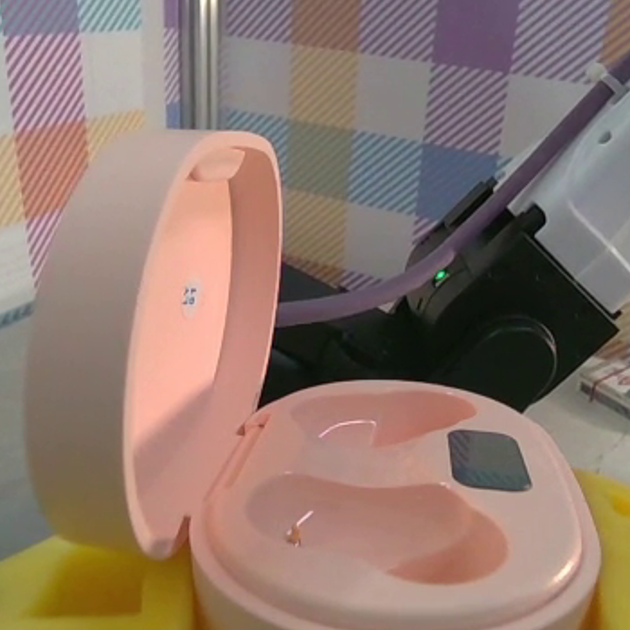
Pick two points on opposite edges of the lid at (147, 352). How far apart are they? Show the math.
Real size: about 3.8 cm
Endpoints: (115, 548), (184, 131)
Apparent size = sqrt((184 - 115)^2 + (548 - 131)^2) = 423 px
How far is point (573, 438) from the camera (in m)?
0.569
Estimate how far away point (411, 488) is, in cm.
7.1
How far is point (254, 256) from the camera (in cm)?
9.9
